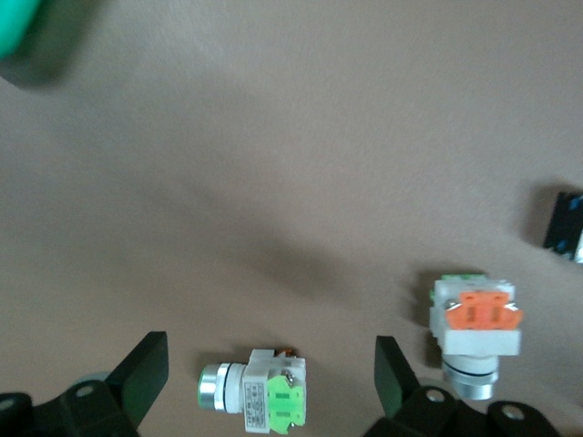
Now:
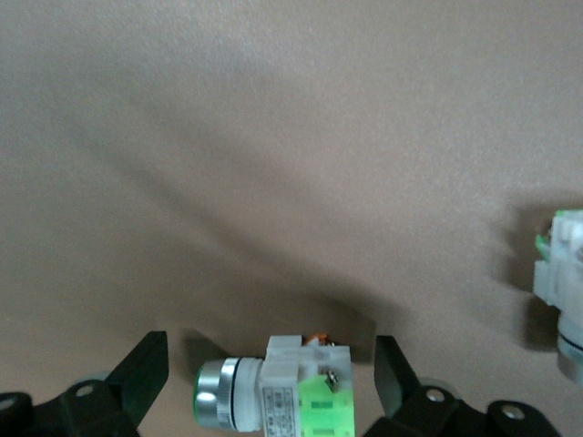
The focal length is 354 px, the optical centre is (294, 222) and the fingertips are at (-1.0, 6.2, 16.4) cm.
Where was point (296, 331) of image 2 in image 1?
[271, 347]
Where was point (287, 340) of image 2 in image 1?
[264, 352]
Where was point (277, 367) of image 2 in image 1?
[255, 369]
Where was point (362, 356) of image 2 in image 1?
[312, 365]
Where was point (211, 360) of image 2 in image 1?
[212, 363]
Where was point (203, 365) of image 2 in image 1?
[206, 367]
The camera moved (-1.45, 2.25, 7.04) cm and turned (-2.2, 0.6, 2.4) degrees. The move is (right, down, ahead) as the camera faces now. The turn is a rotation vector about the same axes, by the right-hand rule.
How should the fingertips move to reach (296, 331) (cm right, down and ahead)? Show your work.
Match in image 1: (271, 347)
Lens distortion: small
Corrected for the turn = (271, 347) rotated by (2.2, -0.6, -2.4) degrees = (273, 333)
Disparity in x = 273 - 296 = -23 px
Pixels from centre = 273 - 294 = -21 px
Depth = (focal length * move right - pixels from centre * move ahead) / disparity = (354 * (-1.45) - (-21) * 7.04) / (-23) = (-513.3 - (-147.84)) / (-23) = -365.46 / (-23) = 15.9 cm
Right of the camera = (x - centre x) * depth / focal length = (296 - 294) * 15.9 / 354 = 0.1 cm
Down from the camera = (y - centre y) * depth / focal length = (331 - 222) * 15.9 / 354 = 4.9 cm
Offset = (right, down, depth) - fingertips = (0.1, 4.9, 15.9) - (-1.0, 6.2, 16.4) = (1.1, -1.3, -0.5) cm
Between the fingers? maybe
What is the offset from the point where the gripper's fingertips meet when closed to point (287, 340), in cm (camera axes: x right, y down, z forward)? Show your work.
Match in image 1: (264, 352)
Lens distortion: small
Corrected for the turn = (264, 352) rotated by (2.2, -0.6, -2.4) degrees = (266, 338)
Disparity in x = 266 - 287 = -21 px
Pixels from centre = 266 - 294 = -28 px
Depth = (focal length * move right - pixels from centre * move ahead) / disparity = (354 * (-1.45) - (-28) * 7.04) / (-21) = (-513.3 - (-197.12)) / (-21) = -316.18 / (-21) = 15.1 cm
Right of the camera = (x - centre x) * depth / focal length = (287 - 294) * 15.1 / 354 = -0.3 cm
Down from the camera = (y - centre y) * depth / focal length = (340 - 222) * 15.1 / 354 = 5.0 cm
Offset = (right, down, depth) - fingertips = (-0.3, 5.0, 15.1) - (-1.0, 6.2, 16.4) = (0.7, -1.2, -1.3) cm
Between the fingers? maybe
